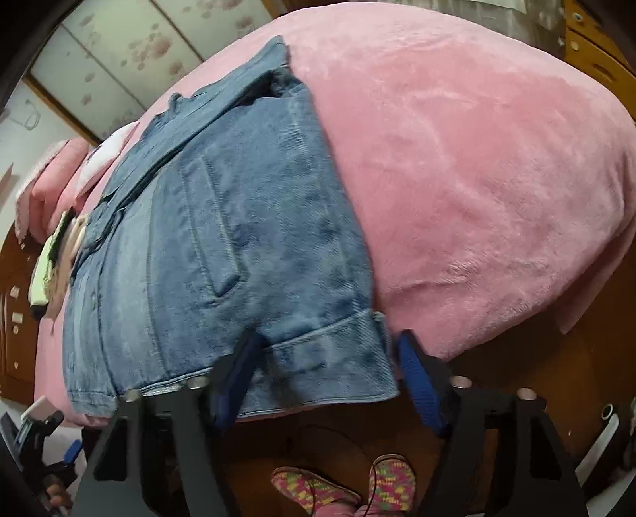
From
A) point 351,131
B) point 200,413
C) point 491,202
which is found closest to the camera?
point 200,413

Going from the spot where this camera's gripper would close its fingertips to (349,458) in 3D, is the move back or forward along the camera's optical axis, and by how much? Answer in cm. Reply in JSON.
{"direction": "forward", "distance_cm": 46.4}

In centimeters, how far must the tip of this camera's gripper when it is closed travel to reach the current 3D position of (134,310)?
13.5

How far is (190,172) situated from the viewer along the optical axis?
16.4 centimetres

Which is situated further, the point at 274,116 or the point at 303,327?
the point at 274,116

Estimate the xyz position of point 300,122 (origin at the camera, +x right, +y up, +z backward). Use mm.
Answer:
(-15, 92, -135)

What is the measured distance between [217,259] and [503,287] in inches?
5.39

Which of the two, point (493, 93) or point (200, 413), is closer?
point (200, 413)

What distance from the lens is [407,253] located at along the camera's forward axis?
0.100m

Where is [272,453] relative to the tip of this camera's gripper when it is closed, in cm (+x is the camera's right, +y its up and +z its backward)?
(-17.9, -60.1, -52.2)

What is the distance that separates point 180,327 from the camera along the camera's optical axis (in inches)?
4.54

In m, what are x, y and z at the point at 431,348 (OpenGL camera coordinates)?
(0.044, -0.033, -0.090)

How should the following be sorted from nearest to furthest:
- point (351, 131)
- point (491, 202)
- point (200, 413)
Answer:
point (200, 413), point (491, 202), point (351, 131)

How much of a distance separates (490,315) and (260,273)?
0.104 m

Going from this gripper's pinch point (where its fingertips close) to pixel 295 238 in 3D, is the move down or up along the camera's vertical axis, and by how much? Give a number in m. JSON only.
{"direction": "up", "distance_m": 0.050}

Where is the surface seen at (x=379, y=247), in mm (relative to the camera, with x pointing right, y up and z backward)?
(24, 9, -105)

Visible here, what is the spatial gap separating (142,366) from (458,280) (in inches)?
7.28

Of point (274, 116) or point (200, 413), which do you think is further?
point (274, 116)

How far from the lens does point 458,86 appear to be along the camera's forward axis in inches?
5.07

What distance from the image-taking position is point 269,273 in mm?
111

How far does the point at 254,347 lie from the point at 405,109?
6.44 inches

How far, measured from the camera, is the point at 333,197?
113 millimetres

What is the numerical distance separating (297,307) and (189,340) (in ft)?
0.212

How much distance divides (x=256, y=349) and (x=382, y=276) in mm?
60

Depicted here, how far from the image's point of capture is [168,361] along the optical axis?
0.112 m

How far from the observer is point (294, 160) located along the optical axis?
0.126 metres

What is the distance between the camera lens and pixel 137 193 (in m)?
0.203
